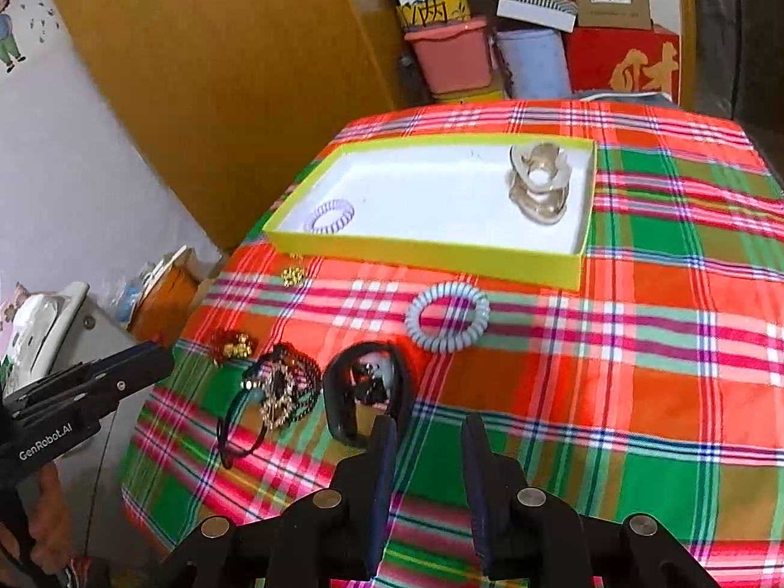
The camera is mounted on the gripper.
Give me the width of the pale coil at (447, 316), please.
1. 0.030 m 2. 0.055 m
2
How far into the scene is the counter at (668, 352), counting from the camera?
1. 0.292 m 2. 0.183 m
2
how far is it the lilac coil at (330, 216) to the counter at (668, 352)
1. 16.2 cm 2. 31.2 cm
2
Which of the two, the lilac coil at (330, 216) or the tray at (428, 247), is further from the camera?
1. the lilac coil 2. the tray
1
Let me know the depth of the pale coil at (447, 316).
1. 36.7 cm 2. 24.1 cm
2
